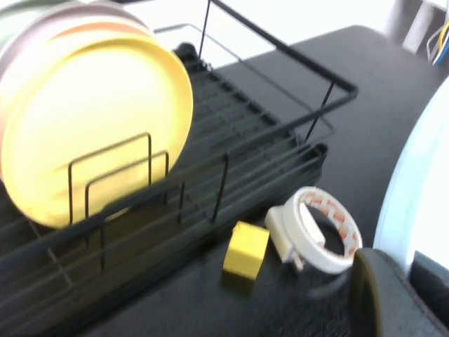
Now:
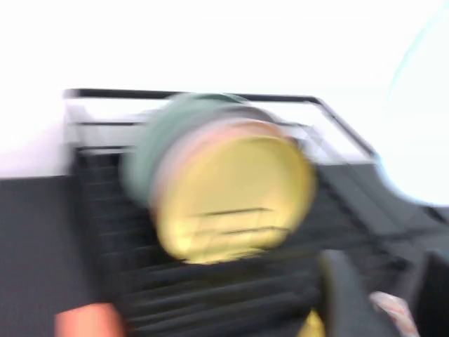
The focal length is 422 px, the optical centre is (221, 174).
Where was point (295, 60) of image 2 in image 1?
out of view
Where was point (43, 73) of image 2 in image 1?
out of view
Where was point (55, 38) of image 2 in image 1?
out of view
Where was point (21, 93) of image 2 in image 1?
out of view
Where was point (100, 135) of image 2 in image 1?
out of view
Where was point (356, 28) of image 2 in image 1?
out of view
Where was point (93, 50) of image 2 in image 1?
out of view
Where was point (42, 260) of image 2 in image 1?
out of view
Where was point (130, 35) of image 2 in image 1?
out of view
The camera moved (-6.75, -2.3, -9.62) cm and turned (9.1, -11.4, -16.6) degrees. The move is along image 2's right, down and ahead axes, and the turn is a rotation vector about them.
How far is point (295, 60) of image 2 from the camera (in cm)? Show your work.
Same point in image 1: out of view, so can't triangulate
Estimated depth ≈ 67.1 cm
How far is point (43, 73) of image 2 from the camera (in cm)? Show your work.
Same point in image 1: out of view, so can't triangulate
Estimated depth ≈ 54.7 cm
